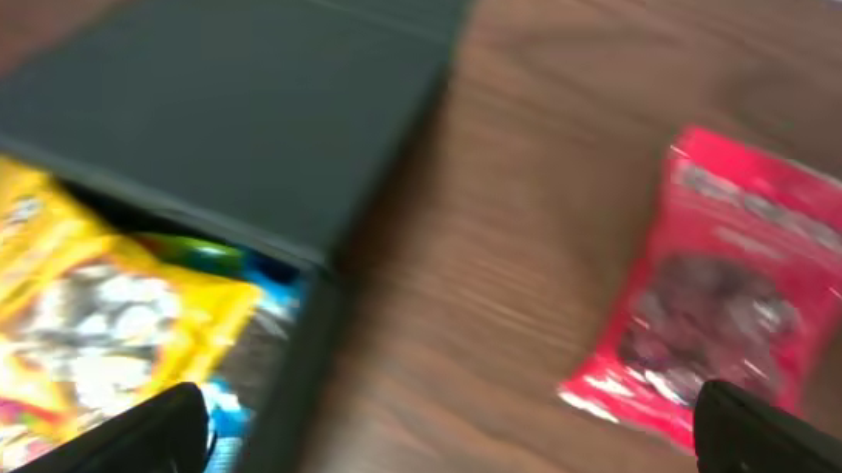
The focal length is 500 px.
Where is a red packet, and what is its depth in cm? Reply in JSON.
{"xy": [734, 296], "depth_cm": 25.0}
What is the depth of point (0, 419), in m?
0.247
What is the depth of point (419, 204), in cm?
29.8
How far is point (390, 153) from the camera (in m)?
0.253
